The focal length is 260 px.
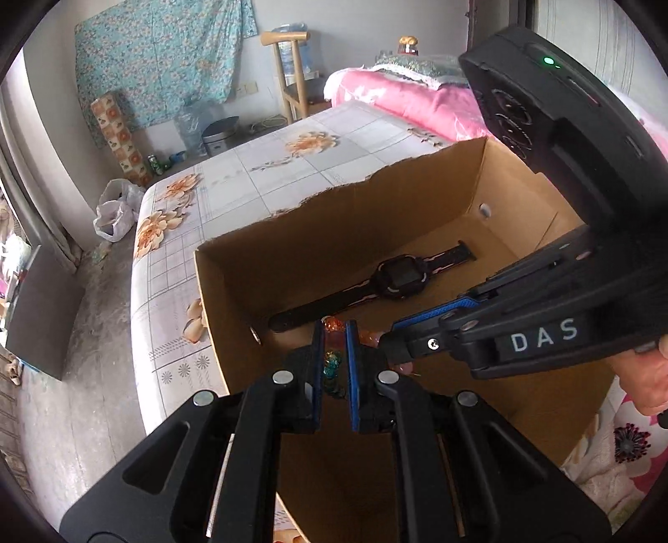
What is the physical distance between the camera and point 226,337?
0.438ft

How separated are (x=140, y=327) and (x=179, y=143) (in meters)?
1.84

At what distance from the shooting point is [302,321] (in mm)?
237

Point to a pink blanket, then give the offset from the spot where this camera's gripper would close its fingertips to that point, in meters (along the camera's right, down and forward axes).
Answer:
(400,99), offset (0.157, -0.437, 0.382)

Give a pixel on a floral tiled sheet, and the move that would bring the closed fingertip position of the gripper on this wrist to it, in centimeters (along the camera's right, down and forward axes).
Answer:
[267,171], offset (-11.9, -20.0, 28.4)

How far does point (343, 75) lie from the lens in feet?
2.16

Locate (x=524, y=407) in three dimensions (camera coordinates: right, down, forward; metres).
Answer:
(0.174, 0.130, 0.162)

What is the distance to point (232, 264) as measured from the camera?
18.2cm

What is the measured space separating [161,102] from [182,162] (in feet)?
1.67

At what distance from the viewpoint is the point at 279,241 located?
190 millimetres

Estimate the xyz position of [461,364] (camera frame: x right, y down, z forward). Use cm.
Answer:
(11.1, 8.7, 19.7)

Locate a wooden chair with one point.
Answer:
(292, 79)

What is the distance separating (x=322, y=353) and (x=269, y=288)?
0.14m

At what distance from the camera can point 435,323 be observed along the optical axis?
0.11 m

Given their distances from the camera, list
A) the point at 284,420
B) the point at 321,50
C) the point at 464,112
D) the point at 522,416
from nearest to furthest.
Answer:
the point at 284,420 < the point at 522,416 < the point at 464,112 < the point at 321,50

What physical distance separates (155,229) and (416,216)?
399 millimetres

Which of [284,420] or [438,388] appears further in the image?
[438,388]

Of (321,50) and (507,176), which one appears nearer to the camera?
(507,176)

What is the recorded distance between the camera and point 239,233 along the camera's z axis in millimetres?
167

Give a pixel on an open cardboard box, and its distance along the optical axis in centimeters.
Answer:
(334, 224), 20.7 centimeters

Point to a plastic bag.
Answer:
[112,209]

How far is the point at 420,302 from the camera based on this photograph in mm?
238
